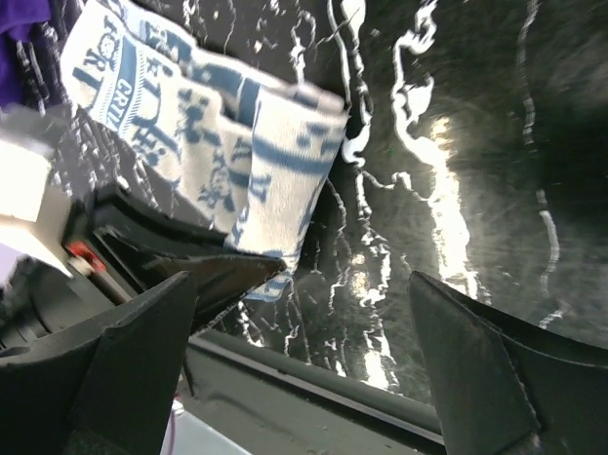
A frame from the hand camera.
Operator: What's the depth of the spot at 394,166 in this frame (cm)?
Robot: ~22 centimeters.
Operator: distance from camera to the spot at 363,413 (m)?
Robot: ~0.31 meters.
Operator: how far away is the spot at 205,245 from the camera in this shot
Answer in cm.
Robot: ~24 centimeters.
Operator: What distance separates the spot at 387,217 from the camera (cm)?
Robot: ~23 centimeters.
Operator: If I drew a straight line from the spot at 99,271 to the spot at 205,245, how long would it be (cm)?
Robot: ~6 centimeters.
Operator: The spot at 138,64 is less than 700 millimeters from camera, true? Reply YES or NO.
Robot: YES.
